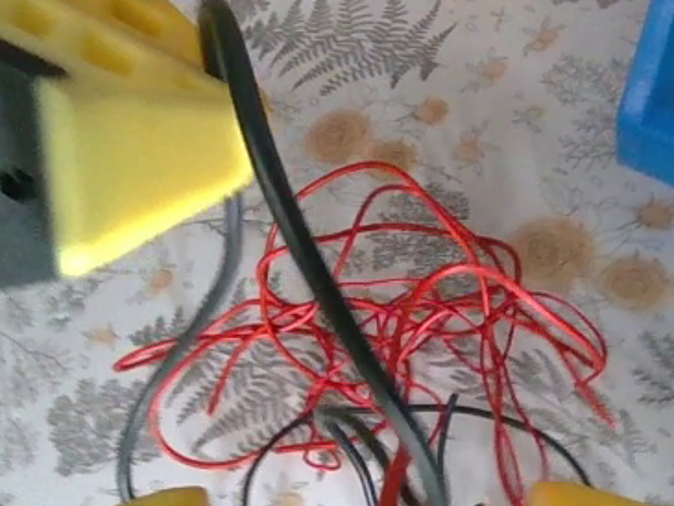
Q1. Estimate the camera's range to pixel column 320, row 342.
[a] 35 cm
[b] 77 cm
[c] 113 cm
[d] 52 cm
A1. a

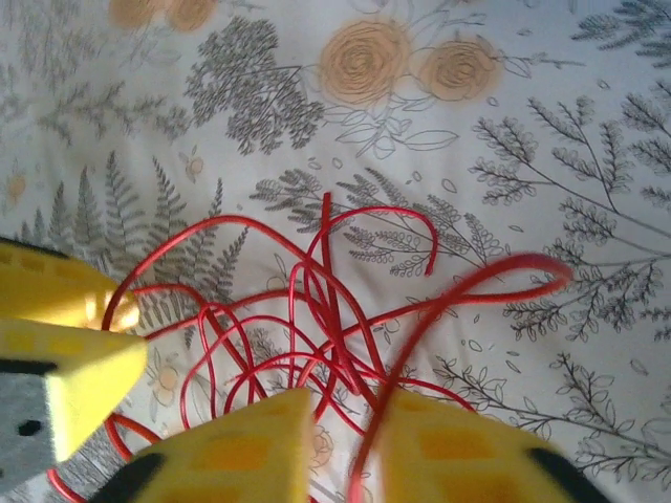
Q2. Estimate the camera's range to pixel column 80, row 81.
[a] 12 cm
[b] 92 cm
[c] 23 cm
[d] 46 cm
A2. c

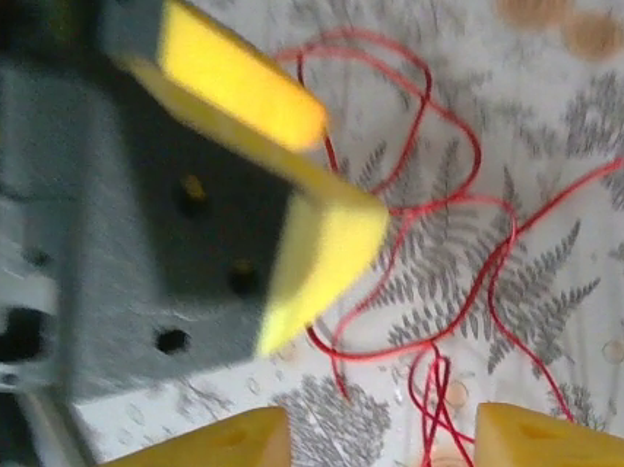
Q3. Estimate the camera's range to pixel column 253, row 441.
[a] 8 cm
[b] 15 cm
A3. a

